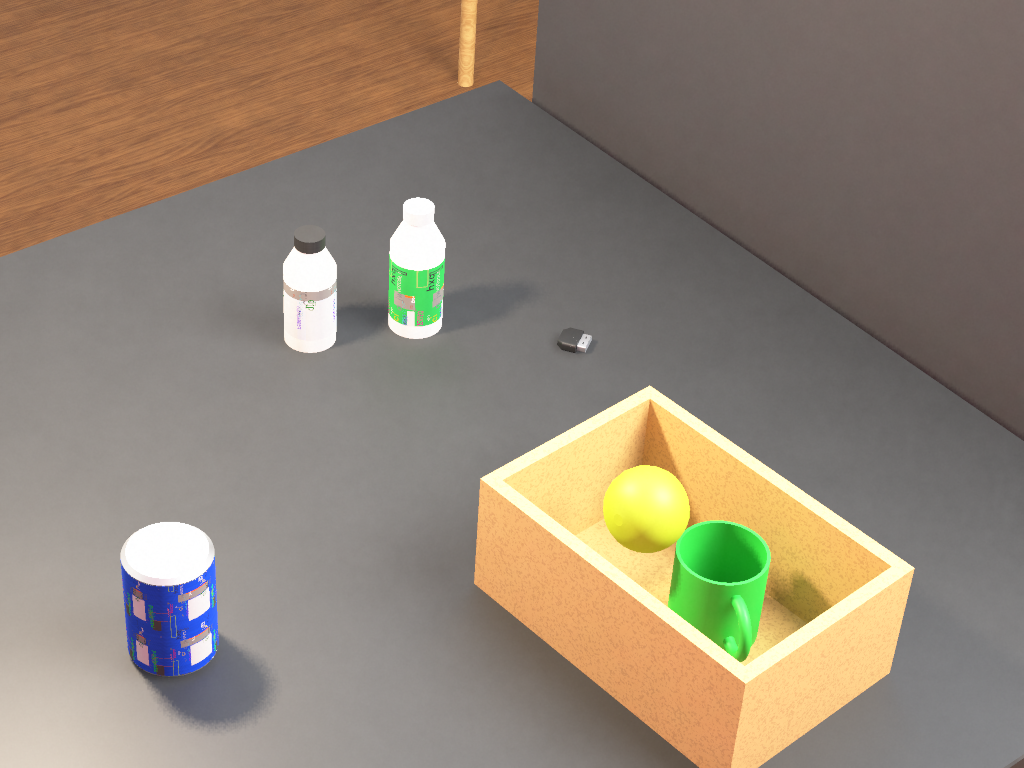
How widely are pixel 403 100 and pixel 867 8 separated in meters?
1.753

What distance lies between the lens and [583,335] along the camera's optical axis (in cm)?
209.5

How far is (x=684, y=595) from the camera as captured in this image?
1736 millimetres

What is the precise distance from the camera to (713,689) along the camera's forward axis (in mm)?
1613

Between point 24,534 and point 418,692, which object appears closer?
point 418,692

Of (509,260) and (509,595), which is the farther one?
(509,260)

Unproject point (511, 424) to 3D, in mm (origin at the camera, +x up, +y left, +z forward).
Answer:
(-38, 0, 1993)

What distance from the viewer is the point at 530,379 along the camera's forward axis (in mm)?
2049

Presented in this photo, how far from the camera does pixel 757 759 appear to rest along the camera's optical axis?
1664 mm

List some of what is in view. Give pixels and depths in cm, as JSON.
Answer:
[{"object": "mug", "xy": [719, 601], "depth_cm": 171.9}]

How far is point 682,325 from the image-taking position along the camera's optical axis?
6.994 feet

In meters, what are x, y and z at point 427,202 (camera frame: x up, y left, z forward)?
(0.175, 0.082, 2.031)

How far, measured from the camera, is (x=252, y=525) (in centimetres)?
186.3

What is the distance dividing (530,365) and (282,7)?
2.074 metres

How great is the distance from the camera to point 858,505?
75.94 inches

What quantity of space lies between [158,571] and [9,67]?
2290 mm

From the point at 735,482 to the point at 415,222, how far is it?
16.97 inches
